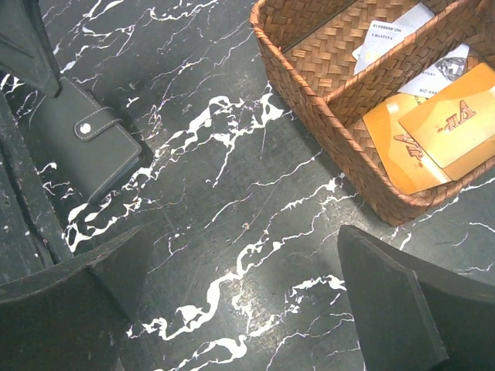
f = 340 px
[request] Along the horizontal axis, does the orange-gold credit card at [472, 110] sit right of the gripper?
[reply] yes
[request] Would the gripper's fingertips pass the orange-gold credit card at [472, 110] on a forward move of 0.1 m?
[reply] no
